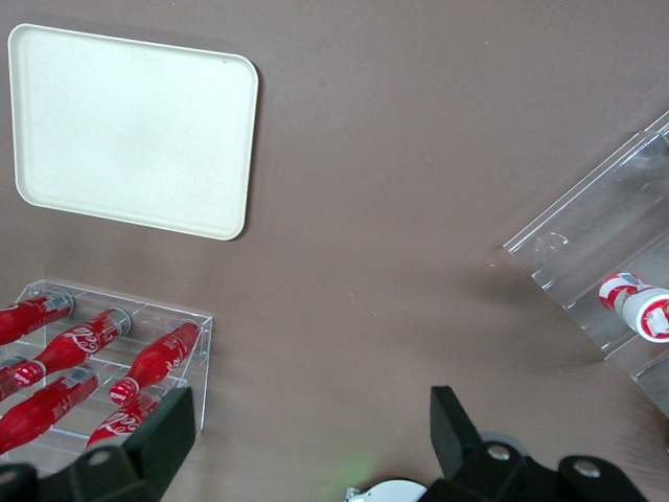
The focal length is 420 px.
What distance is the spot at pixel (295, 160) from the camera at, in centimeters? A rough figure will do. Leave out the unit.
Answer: 59
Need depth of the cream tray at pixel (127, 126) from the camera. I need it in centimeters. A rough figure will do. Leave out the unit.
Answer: 60
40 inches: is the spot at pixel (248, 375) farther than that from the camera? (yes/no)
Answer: no
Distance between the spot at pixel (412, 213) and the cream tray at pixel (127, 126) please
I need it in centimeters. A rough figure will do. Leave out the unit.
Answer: 43
